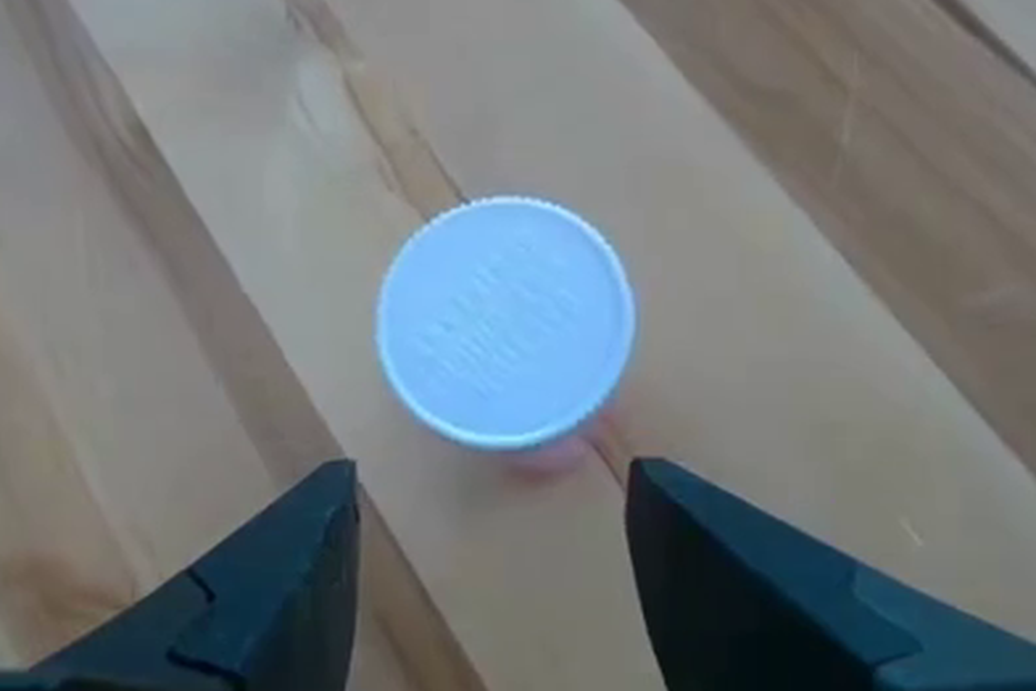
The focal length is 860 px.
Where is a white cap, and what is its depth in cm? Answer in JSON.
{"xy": [504, 333], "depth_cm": 9.1}
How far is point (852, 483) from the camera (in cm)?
13.8
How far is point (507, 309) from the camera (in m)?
0.091
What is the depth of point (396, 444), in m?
0.153
